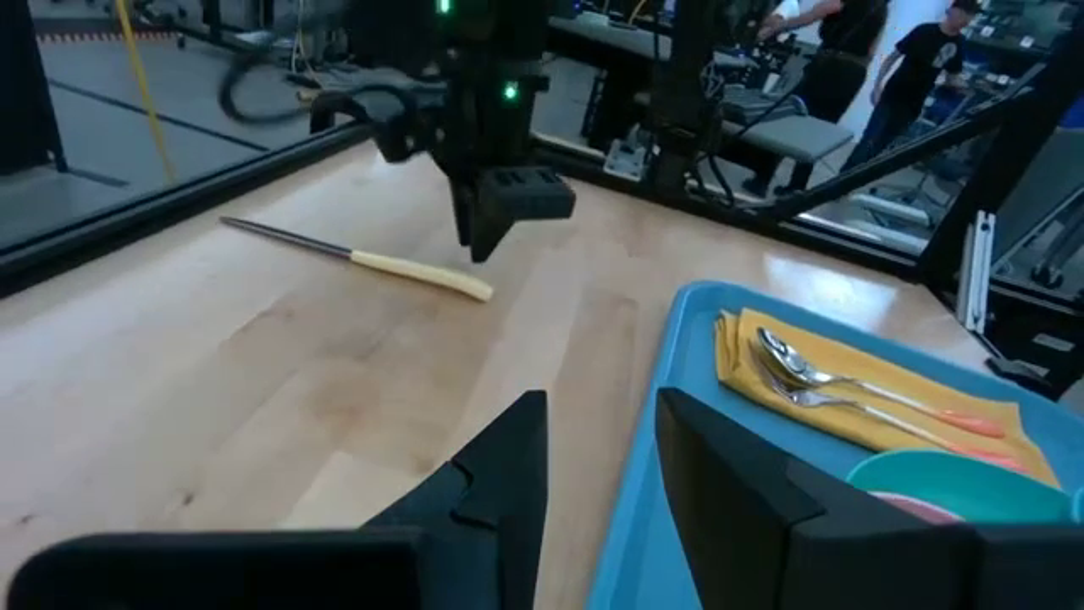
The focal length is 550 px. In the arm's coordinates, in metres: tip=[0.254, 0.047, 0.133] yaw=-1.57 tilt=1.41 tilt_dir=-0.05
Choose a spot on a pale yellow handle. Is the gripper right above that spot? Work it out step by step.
Pale yellow handle: pixel (419, 271)
Going straight down, the gripper lands: below the image
Gap right in the image ~ -0.076 m
Gap up in the image ~ 0.279 m
Image right, in the arm's axes = (cos(yaw), sin(yaw)) = (cos(-1.57), sin(-1.57)) = (0.001, -1.000)
Image up, in the arm's axes = (-sin(yaw), cos(yaw)) = (1.000, 0.001)
Move = gap right * image right + gap up * image up = -0.076 * (0.001, -1.000) + 0.279 * (1.000, 0.001) = (0.279, 0.076) m
Target = tip + move = (0.254, 0.047) + (0.279, 0.076) = (0.533, 0.123) m
Length of the move = sqrt(0.279**2 + 0.076**2) = 0.289 m
Lined up (within 0.02 m)? 0.289 >= 0.02, so no
